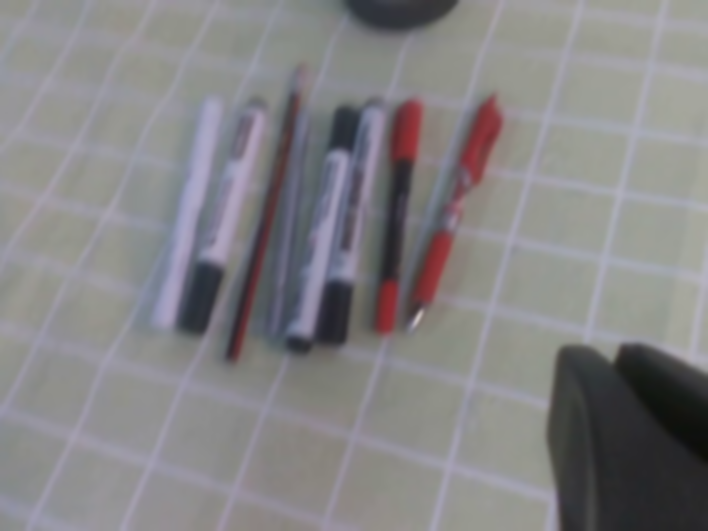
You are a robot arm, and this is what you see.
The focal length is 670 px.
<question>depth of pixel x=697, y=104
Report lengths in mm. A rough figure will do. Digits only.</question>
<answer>375</answer>
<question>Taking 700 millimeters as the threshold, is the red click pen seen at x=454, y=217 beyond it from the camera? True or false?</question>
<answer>False.</answer>
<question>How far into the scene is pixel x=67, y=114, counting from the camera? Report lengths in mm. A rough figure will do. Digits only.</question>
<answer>451</answer>
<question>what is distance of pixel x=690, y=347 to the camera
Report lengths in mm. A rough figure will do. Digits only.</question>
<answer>321</answer>
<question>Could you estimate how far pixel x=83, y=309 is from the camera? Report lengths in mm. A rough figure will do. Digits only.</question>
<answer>385</answer>
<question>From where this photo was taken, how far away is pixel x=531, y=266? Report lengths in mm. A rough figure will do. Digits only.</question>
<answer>352</answer>
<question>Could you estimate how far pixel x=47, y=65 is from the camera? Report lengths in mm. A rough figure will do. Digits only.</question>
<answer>474</answer>
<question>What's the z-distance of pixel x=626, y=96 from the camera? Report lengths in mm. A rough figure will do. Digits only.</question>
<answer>385</answer>
